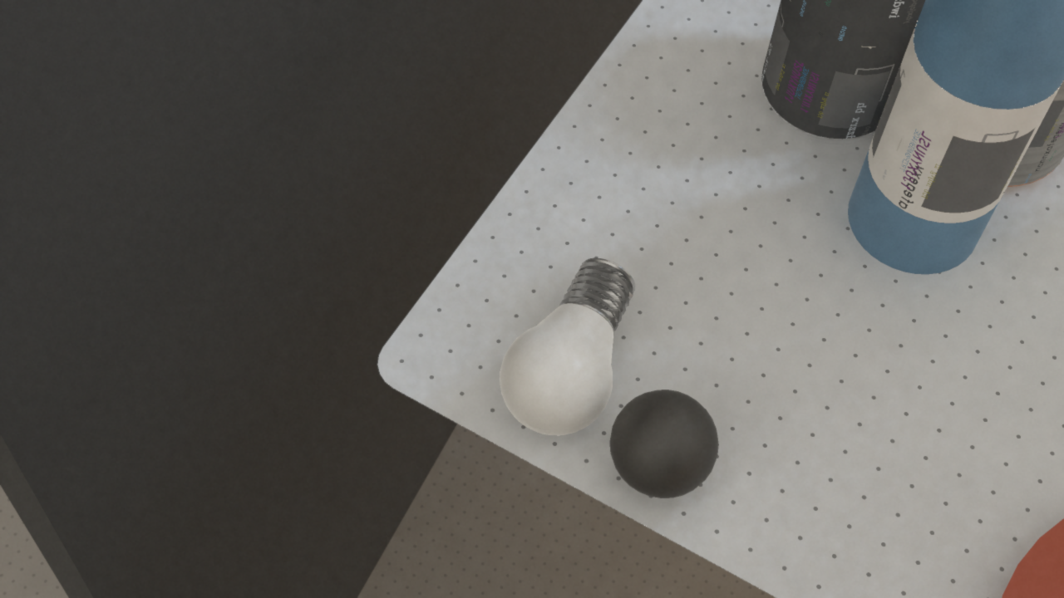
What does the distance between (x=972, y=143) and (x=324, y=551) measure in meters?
0.620

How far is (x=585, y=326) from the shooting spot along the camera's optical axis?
0.595 metres

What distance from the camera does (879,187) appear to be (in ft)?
2.087

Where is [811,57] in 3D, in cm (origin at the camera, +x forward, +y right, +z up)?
(65.9, 12.4, 10.7)

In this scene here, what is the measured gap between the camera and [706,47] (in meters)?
0.728

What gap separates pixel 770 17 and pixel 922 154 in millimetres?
167

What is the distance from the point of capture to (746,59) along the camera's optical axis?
0.726 metres

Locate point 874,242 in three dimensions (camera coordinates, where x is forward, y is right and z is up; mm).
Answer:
(660, 151, 25)

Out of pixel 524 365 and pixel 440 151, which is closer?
pixel 524 365

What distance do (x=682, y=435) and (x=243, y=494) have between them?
36.0cm

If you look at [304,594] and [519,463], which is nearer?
[304,594]

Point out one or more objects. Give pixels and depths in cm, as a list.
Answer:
- bulb (568, 354): 58.1 cm

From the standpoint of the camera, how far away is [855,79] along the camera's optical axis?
0.660 m

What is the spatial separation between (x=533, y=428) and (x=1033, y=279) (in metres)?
0.242

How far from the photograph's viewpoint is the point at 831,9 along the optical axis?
0.631 meters

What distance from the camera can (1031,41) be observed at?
21.21 inches

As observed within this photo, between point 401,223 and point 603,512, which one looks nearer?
point 401,223

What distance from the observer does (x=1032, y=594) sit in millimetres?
571
